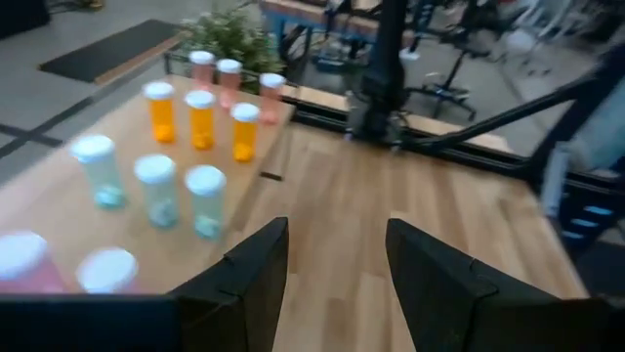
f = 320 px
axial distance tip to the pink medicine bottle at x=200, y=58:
33.2 cm
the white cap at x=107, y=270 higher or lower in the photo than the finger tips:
lower
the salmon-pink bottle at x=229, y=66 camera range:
39.3 cm
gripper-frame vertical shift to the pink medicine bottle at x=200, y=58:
up by 6.2 cm
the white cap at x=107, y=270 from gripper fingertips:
14.4 cm
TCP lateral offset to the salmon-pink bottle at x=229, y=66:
left by 11.8 cm
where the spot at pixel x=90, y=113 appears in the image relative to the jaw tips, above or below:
above
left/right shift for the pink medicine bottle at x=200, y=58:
left by 15.6 cm
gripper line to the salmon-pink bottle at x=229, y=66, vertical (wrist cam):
up by 5.2 cm
